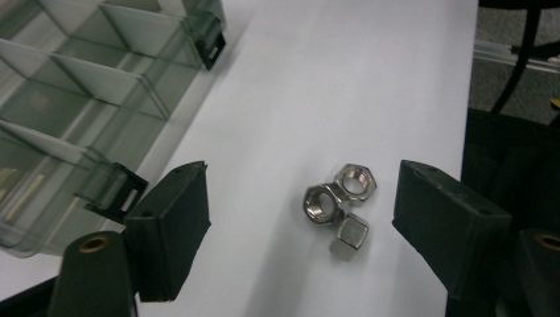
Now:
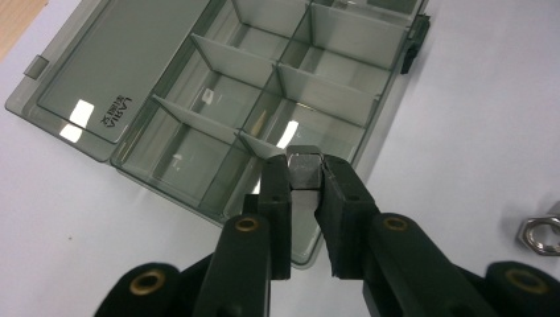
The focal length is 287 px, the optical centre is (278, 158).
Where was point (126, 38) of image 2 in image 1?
out of view
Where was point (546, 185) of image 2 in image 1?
[335, 158]
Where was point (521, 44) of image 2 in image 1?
[318, 42]
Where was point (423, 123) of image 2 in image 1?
[226, 112]
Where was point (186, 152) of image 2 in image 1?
out of view
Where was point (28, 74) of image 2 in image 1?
out of view
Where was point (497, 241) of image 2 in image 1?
[288, 217]
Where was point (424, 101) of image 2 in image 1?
[230, 92]
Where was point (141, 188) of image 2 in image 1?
out of view
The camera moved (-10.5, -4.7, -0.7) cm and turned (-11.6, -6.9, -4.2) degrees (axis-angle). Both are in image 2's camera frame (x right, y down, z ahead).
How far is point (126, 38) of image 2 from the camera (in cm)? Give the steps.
Same point in image 1: out of view, so can't triangulate
Depth by eye ≈ 24.6 cm
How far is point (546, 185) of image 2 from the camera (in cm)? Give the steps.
Same point in image 1: (335, 158)
Lens distortion: small
Corrected for the turn = (335, 158) rotated by (11.6, 6.9, 4.2) degrees = (376, 104)
Parallax in x = 376 − 546 = -170 px
Pixels from centre = 376 − 278 = 98 px
Depth = (focal length × move right − pixels from centre × move ahead) ÷ parallax = (287 × (-10.5) − 98 × (-0.7)) ÷ (-170) = (-3013.5 − (-68.6)) ÷ (-170) = -2944.9 ÷ (-170) = 17.3 cm
